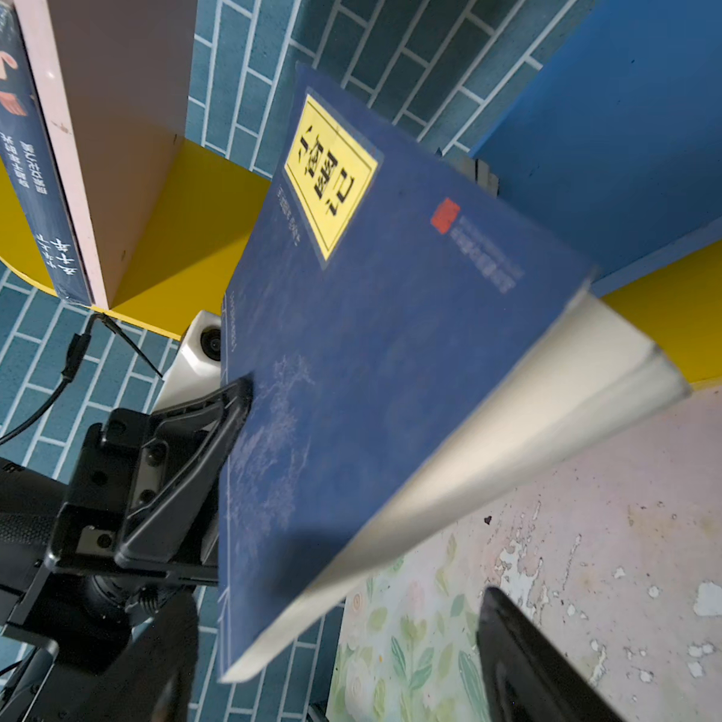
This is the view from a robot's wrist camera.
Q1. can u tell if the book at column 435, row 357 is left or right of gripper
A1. right

